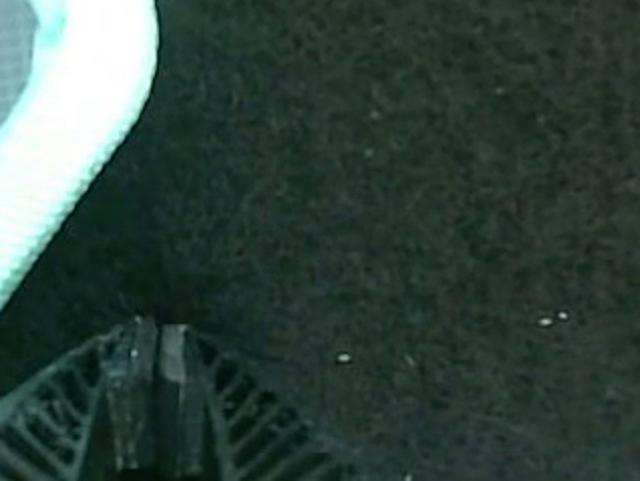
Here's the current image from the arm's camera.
Quick check: how far is pixel (512, 413) from pixel (71, 137)?
A: 3in
B: 6in
Answer:
A
does the camera sit more than 10in from pixel (512, 413)
A: No
B: Yes
Answer:
A
Which is more close to camera, pixel (71, 137) or pixel (528, 71)?
A: pixel (71, 137)
B: pixel (528, 71)
Answer:
A
How far does the camera sit from pixel (528, 5)?
A: 3in
B: 5in
Answer:
B
Where along the depth axis is pixel (224, 252), counting from the camera?
A: 2in
B: 6in
C: 4in
Answer:
B
Pixel (510, 224) is how far from the camera?
A: 6in
B: 11in
Answer:
A
Looking at this photo, what's the depth of pixel (383, 232)?
A: 3in
B: 6in
C: 9in
D: 2in
Answer:
B
how far apart pixel (528, 71) and pixel (510, 224)
Answer:
1in
